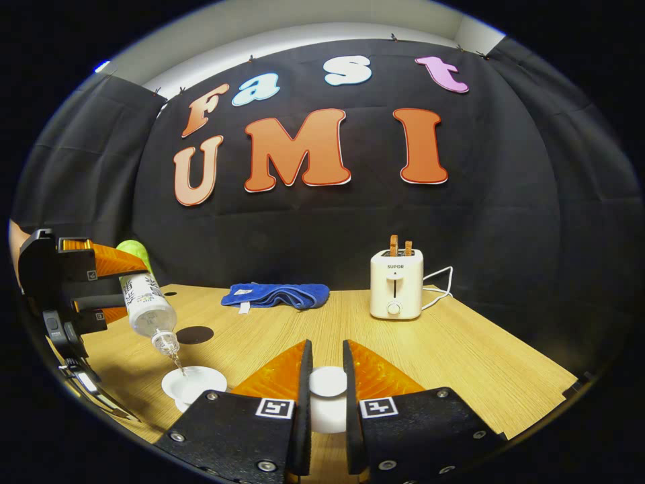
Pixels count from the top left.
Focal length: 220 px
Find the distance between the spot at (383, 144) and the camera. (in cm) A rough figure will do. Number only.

60

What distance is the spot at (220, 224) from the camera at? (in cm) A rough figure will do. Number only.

77

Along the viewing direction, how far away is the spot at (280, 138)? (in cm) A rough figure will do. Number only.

68

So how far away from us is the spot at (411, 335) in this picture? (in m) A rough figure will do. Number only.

0.37

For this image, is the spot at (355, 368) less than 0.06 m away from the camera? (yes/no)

No

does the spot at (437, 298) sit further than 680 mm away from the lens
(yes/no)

No

